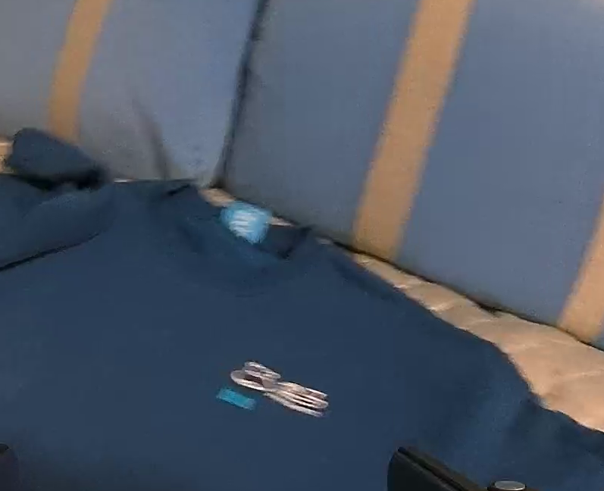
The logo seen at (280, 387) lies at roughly 38.9 cm from the camera.
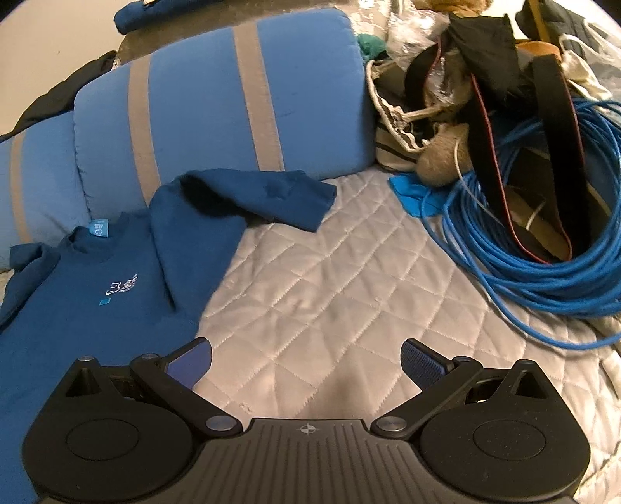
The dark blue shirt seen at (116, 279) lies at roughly 34.9 cm from the camera.
